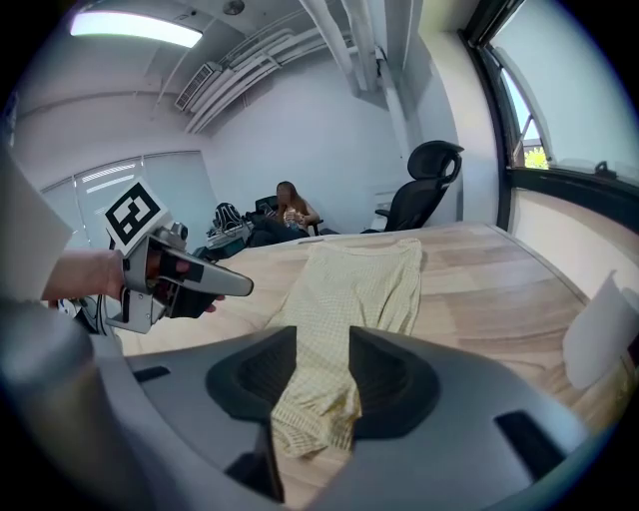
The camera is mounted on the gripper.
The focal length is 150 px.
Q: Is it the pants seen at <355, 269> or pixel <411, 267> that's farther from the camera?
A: pants seen at <355, 269>
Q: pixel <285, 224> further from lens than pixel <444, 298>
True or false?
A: True.
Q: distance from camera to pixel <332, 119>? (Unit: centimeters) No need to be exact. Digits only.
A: 144
